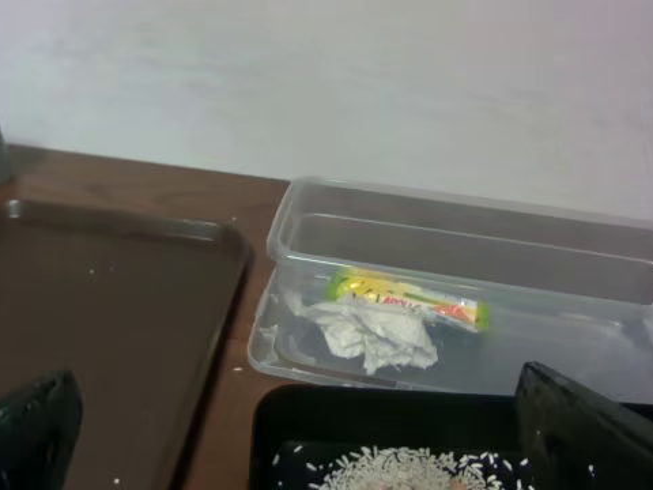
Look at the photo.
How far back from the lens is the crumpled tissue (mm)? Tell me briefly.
311 mm, roughly.
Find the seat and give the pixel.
The camera can't see the seat from here.
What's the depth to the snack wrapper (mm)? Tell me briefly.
Approximately 352 mm.
